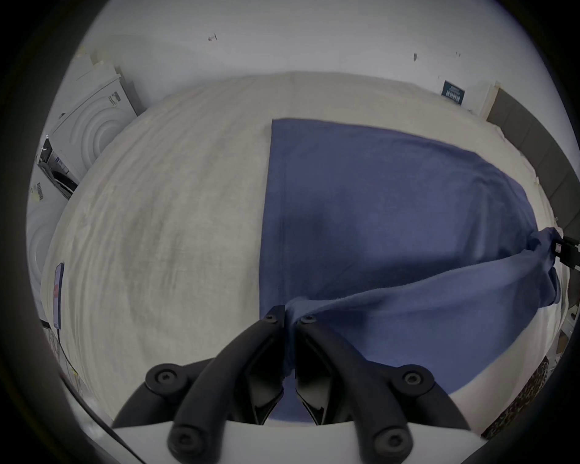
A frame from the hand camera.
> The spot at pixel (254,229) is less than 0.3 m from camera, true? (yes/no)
yes
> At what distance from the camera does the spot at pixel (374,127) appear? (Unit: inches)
9.2 in
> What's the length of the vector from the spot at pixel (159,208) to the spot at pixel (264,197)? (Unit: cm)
14.1 cm
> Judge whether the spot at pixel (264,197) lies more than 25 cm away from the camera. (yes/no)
no
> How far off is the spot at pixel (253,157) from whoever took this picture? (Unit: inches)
8.0 in
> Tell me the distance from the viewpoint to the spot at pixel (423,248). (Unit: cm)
13.4 cm
